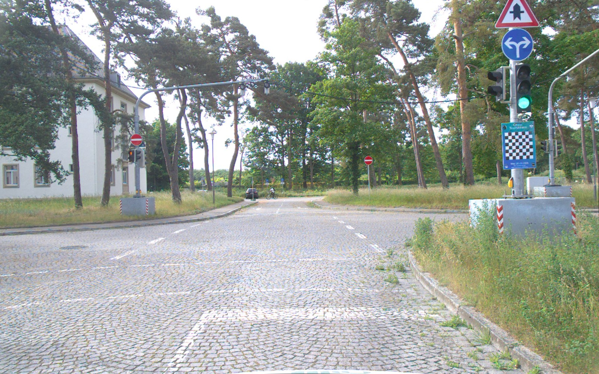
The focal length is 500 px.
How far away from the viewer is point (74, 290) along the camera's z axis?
816 centimetres

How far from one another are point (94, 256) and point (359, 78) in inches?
1132

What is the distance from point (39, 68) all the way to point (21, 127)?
10.9ft

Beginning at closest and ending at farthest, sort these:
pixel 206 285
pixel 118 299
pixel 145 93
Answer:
pixel 118 299 → pixel 206 285 → pixel 145 93

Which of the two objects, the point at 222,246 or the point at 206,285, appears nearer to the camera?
the point at 206,285

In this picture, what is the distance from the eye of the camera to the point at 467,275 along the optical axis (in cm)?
701

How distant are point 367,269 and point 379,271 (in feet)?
0.74

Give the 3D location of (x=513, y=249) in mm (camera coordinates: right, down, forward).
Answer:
(2597, 783, 6270)

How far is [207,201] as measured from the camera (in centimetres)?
3849

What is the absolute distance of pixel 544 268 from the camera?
18.7 feet

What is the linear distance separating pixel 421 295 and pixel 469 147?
2790 cm

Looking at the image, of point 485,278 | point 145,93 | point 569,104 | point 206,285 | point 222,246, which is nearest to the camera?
point 485,278

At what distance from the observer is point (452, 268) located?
295 inches

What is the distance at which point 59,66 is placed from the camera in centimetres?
2862

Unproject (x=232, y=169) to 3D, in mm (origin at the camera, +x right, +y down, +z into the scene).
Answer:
(-8014, -1534, 56129)

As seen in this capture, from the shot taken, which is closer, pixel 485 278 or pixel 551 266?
pixel 551 266

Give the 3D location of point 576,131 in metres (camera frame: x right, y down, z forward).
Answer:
(40.39, -7.51, 74.82)

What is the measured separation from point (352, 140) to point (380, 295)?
1181 inches

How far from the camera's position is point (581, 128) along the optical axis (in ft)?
203

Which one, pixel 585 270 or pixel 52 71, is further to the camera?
pixel 52 71

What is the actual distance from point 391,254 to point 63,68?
25.3 m

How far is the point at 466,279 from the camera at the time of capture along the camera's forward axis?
666cm

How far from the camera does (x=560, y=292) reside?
5201 mm
